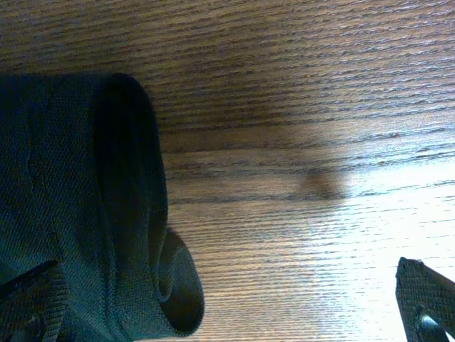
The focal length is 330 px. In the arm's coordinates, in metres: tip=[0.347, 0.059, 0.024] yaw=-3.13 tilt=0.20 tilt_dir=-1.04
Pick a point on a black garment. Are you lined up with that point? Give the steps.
Black garment: at (36, 180)
Where the gripper would land: (229, 227)
Error right in the image: about -0.056 m
Error up in the image: about 0.028 m
Image right, in the arm's axes = (cos(yaw), sin(yaw)) = (cos(-3.13), sin(-3.13)) = (-1.000, -0.012)
Image up, in the arm's axes = (-sin(yaw), cos(yaw)) = (0.012, -1.000)
Move = error right * image right + error up * image up = -0.056 * (-1.000, -0.012) + 0.028 * (0.012, -1.000) = (0.056, -0.027) m
Target = tip + move = (0.347, 0.059) + (0.056, -0.027) = (0.403, 0.032) m
Distance to move = sqrt(0.056^2 + (-0.027)^2) = 0.062 m
Lined up (within 0.02 m)? 0.062 >= 0.02, so no
